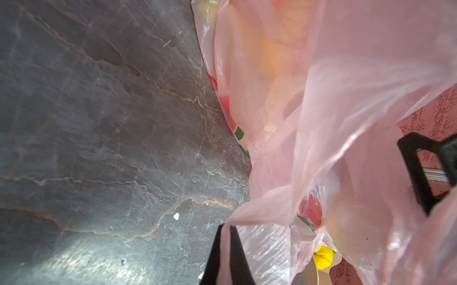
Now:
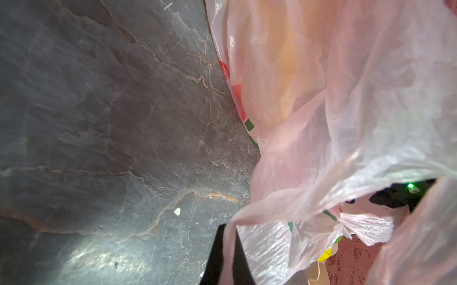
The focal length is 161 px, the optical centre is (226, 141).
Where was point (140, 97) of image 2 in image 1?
[144, 119]
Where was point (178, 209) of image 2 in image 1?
[177, 214]
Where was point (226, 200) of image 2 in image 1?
[223, 207]
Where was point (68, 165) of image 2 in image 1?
[87, 176]
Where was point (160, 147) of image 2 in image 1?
[161, 159]
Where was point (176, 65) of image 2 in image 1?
[174, 90]
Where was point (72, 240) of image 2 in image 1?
[87, 238]
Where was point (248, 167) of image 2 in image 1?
[244, 175]
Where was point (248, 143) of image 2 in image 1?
[242, 154]
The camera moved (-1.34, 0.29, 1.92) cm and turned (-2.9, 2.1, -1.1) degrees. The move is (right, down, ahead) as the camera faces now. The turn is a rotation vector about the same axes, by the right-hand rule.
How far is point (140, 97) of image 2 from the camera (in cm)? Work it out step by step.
Match in image 1: (144, 119)
Lens distortion: small
Corrected for the turn = (144, 119) rotated by (2.9, -2.1, 1.1) degrees = (136, 108)
Parallax in y = 108 - 97 = 11 px
Pixels from centre = 108 - 141 = -33 px
Depth = (focal length · move down - pixels from centre · move ahead) / parallax = (161 · 0.29 - (-33) · 1.92) / 11 = (46.69 - (-63.36)) / 11 = 110.05 / 11 = 10.0 cm
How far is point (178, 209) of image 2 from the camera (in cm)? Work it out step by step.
Match in image 1: (177, 214)
Lens distortion: small, but non-square pixels can throw off triangulation
Depth by eye ≈ 13.8 cm
